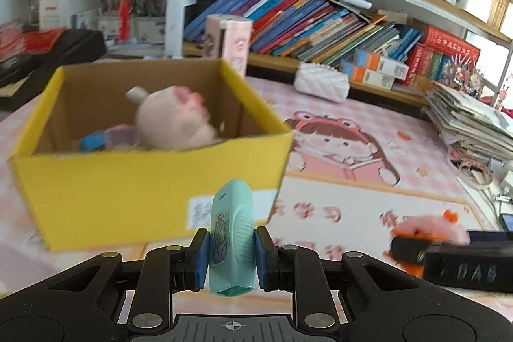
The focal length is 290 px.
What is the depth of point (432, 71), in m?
0.736
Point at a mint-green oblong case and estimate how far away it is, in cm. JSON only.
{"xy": [233, 238], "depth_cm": 12.8}
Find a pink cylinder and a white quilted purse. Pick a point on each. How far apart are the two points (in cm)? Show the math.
Pink cylinder: at (229, 43), depth ~ 47.8 cm
White quilted purse: at (319, 82), depth ~ 62.0 cm
Gap in the image plane ~ 19.9 cm
Depth gap = 62.0 - 47.8 = 14.2 cm
Total distance = sqrt(gap in the image plane**2 + depth gap**2) = sqrt(19.9**2 + 14.2**2) = 24.4 cm
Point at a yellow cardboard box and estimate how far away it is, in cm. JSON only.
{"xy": [139, 191], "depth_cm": 23.4}
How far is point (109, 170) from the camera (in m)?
0.211
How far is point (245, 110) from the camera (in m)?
0.343
